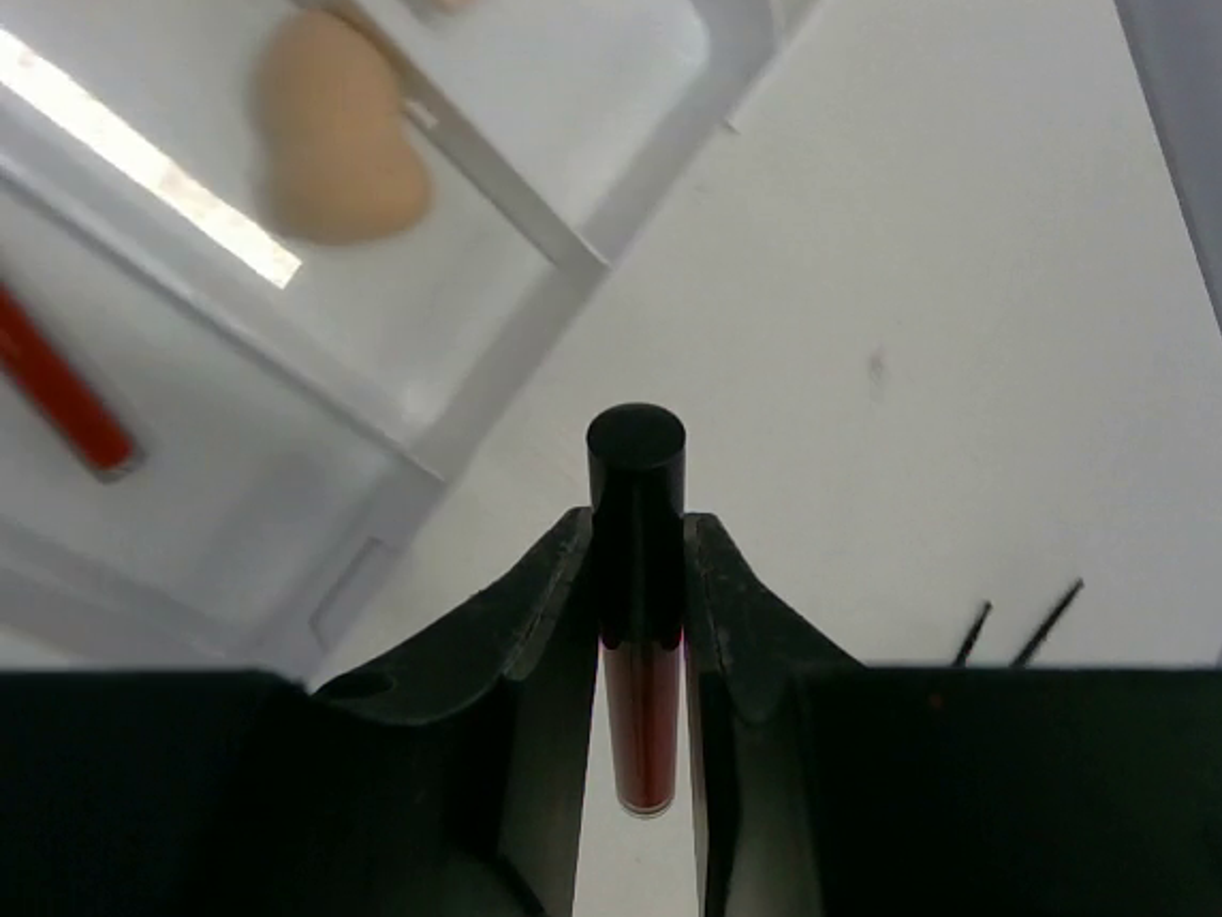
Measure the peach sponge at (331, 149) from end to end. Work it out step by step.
Real span ≈ 5.6 cm
Edges: (286, 18), (364, 245)
Span in pixels = sqrt((364 - 286)^2 + (245 - 18)^2) = 240 px
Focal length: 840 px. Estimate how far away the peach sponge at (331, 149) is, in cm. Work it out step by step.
Distance = focal length * real span / span in pixels = 840 * 5.6 / 240 = 19.6 cm
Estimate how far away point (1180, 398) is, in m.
0.61
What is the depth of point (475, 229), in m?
0.26
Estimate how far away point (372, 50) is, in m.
0.20
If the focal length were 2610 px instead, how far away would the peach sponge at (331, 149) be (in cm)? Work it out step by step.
Distance = focal length * real span / span in pixels = 2610 * 5.6 / 240 = 60.9 cm
